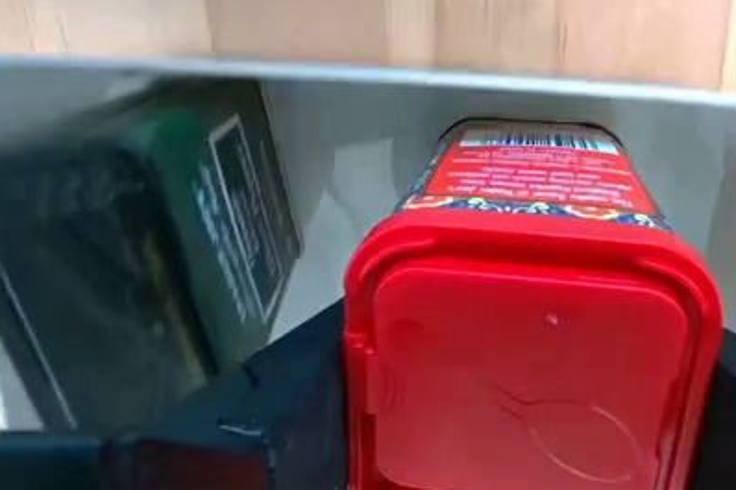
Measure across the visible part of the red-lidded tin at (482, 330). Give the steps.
True size ≈ 4.6 cm
Edge pixels: (346, 330), (720, 330)
Size in the image = 720 − 346 = 374 px
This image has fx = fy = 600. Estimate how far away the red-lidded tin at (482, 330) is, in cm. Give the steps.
Depth = focal length × true size / size in the image = 600 × 4.6 / 374 = 7.4 cm
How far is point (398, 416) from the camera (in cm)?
7.9
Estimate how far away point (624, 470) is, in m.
0.078
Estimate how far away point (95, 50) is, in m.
0.158
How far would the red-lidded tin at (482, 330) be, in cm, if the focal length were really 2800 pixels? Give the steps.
Depth = focal length × true size / size in the image = 2800 × 4.6 / 374 = 34.4 cm
